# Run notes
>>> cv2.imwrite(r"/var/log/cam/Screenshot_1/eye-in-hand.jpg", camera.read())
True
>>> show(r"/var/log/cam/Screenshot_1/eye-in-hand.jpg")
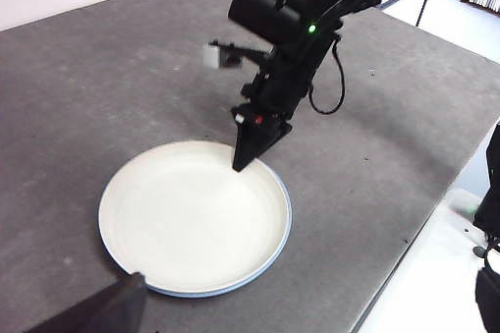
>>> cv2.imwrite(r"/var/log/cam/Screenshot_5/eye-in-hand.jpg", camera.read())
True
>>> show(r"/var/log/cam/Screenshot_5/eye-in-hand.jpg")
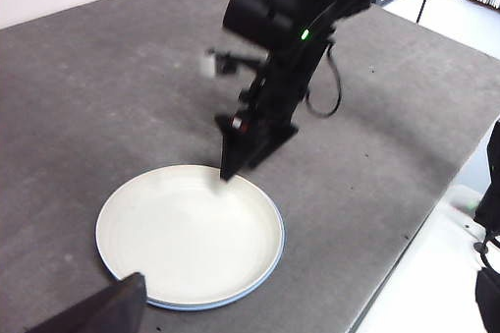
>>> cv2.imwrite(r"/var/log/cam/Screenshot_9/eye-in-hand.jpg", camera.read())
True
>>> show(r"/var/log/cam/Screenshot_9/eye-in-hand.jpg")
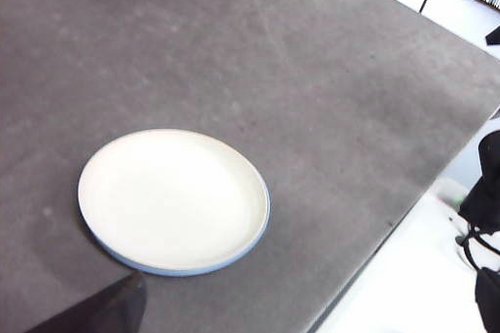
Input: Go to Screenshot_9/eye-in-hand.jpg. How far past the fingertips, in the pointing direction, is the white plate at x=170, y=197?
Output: 38.4 cm
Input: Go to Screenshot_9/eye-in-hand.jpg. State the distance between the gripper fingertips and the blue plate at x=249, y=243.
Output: 39.3 cm
